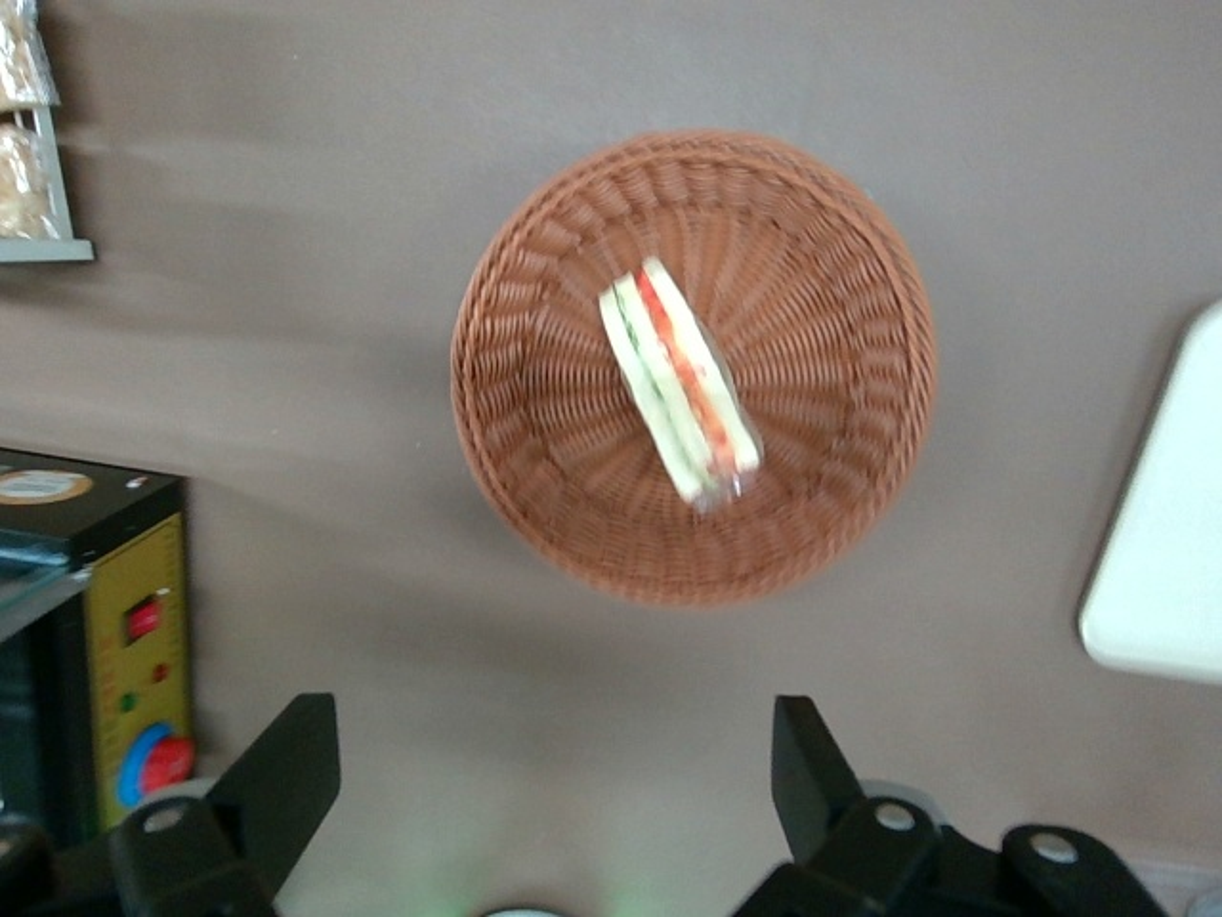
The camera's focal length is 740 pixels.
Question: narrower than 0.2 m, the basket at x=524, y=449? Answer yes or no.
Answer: no

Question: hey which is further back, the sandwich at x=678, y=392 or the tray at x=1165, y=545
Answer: tray

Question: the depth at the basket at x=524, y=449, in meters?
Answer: 0.503

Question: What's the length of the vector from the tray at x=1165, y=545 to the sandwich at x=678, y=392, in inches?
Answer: 15.4

